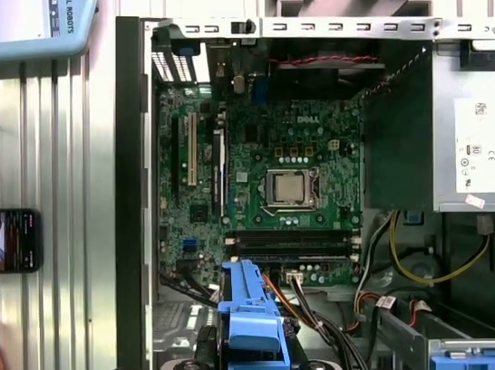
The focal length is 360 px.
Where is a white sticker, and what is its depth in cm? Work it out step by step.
Location: (480, 119)
Endpoints: (480, 99), (482, 191)
Size in pixels = √((482 - 480)² + (191 - 99)²) = 92 px
Real size ≈ 7.7 cm
Depth = focal length × real size / size in pixels = 360 × 7.7 / 92 = 30.1 cm
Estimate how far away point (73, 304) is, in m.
0.45
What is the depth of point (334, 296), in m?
0.44
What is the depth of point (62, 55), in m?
0.42
